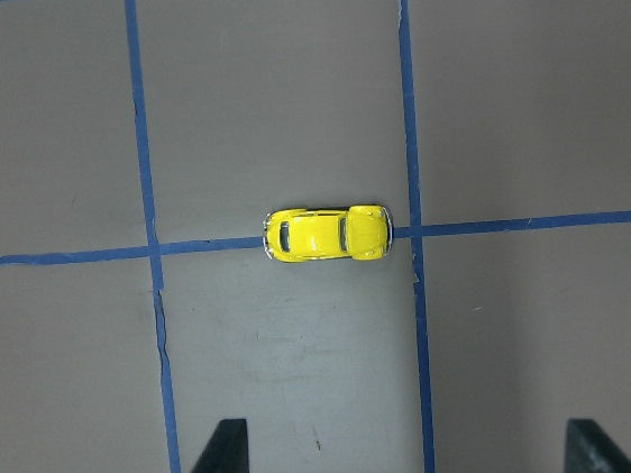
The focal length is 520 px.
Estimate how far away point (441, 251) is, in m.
0.471
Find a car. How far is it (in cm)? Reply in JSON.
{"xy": [355, 232], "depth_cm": 44.1}
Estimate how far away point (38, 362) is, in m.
0.491
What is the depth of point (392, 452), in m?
0.489
